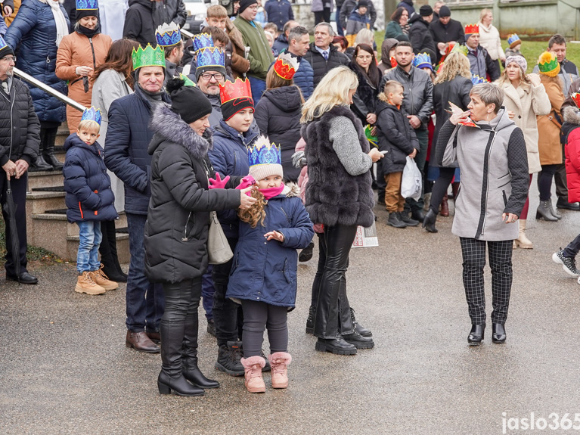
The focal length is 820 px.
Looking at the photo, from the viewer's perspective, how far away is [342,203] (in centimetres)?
635

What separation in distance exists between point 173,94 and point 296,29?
5.46 m

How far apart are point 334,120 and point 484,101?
4.31 feet

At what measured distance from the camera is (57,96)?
30.2ft

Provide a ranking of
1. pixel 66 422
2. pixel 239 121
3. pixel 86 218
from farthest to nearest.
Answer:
pixel 86 218 → pixel 239 121 → pixel 66 422

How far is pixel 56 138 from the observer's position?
1102 centimetres

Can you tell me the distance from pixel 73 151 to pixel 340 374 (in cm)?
361

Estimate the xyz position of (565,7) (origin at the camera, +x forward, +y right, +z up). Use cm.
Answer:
(2580, 870, 662)

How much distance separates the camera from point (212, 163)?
595 cm

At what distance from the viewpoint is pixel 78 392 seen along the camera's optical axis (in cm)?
554

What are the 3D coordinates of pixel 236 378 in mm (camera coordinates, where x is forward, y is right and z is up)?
(5902, -388, -1165)

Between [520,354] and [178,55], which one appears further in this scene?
[178,55]

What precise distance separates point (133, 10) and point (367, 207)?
521 centimetres

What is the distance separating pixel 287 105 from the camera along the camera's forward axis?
854 centimetres

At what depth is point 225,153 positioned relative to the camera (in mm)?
5996

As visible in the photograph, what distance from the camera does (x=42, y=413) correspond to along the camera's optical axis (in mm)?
5168

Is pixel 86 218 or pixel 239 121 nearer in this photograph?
pixel 239 121

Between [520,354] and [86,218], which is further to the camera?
[86,218]

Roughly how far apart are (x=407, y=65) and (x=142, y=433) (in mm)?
7602

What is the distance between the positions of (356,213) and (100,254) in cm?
323

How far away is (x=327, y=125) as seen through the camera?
6.34 metres

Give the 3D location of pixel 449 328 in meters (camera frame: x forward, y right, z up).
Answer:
(7.08, 1.38, -0.96)

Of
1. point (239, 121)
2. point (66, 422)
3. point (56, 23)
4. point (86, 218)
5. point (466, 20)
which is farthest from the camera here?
point (466, 20)
